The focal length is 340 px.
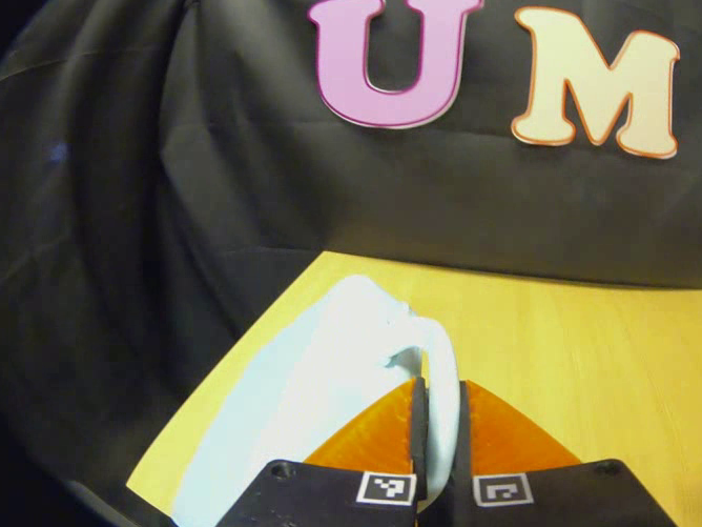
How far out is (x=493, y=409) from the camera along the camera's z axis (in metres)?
0.104

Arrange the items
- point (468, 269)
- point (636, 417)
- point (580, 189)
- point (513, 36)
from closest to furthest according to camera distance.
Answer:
1. point (636, 417)
2. point (513, 36)
3. point (580, 189)
4. point (468, 269)

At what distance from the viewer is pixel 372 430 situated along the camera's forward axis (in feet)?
0.325

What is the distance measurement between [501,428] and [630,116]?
0.617 meters

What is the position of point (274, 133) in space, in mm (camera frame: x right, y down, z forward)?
(-172, -295, 639)

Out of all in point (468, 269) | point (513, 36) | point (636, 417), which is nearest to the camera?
point (636, 417)

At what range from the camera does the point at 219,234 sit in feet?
2.789

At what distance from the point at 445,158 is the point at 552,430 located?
1.728 feet

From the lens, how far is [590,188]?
0.481 m

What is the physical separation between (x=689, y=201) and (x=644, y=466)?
566mm

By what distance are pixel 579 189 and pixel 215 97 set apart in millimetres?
795

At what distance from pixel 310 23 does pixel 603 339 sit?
853 millimetres

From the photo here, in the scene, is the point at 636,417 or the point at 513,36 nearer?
the point at 636,417

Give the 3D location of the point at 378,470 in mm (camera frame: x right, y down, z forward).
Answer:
(3, 65, 77)

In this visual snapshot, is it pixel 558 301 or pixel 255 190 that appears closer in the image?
pixel 558 301

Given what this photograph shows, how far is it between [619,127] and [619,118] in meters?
0.020

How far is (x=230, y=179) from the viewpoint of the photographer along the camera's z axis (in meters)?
0.748

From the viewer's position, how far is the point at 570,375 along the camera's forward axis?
15.88 inches

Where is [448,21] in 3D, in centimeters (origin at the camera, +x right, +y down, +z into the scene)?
(12.5, -45.0, 40.1)

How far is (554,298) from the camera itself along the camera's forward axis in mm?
568

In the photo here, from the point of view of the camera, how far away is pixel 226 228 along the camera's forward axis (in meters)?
0.834

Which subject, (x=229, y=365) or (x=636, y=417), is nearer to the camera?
(x=636, y=417)

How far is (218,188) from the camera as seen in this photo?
773mm
